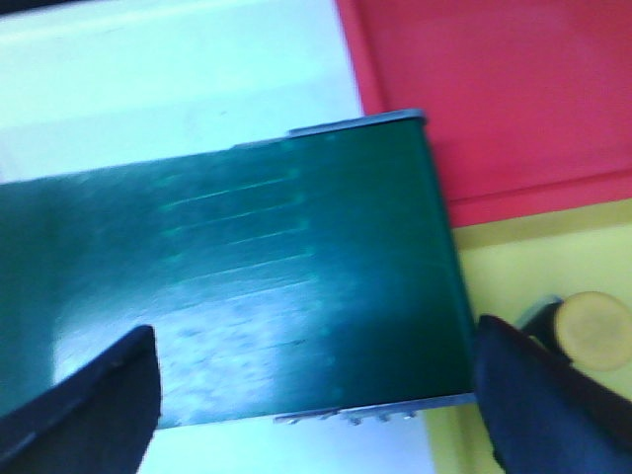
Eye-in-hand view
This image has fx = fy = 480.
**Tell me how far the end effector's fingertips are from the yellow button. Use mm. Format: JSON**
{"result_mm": 181}

